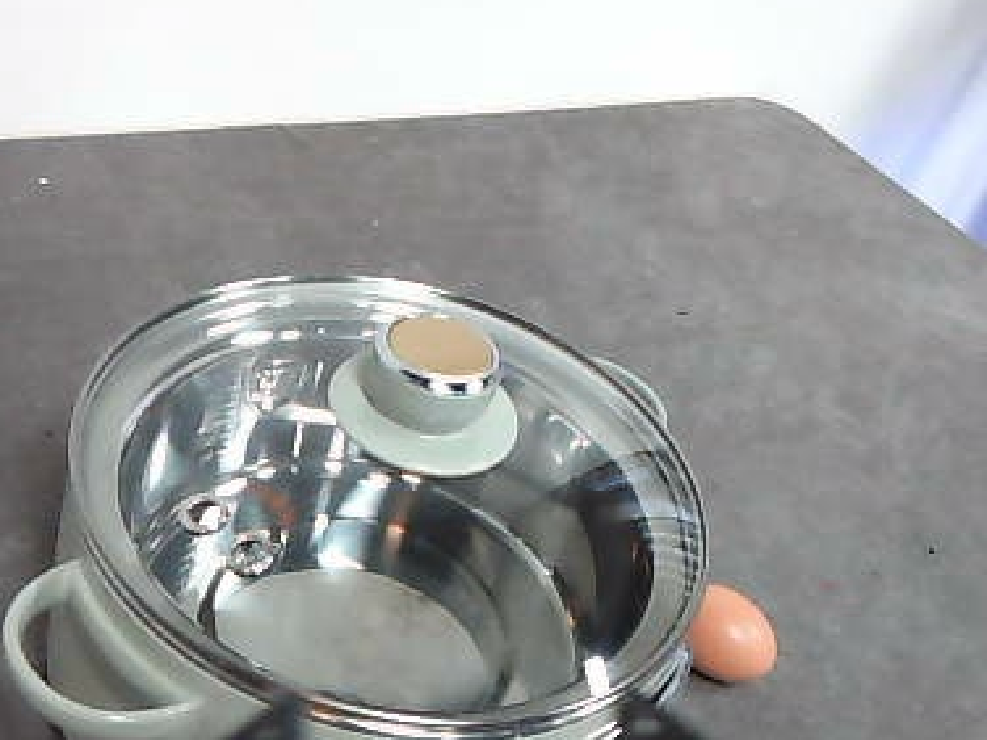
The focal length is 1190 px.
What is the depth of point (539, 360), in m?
0.502
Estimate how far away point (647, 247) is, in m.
0.896
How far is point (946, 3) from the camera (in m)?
1.217
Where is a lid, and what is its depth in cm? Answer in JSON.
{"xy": [392, 510], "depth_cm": 54.6}
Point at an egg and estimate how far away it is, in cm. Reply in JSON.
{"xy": [736, 649], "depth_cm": 57.4}
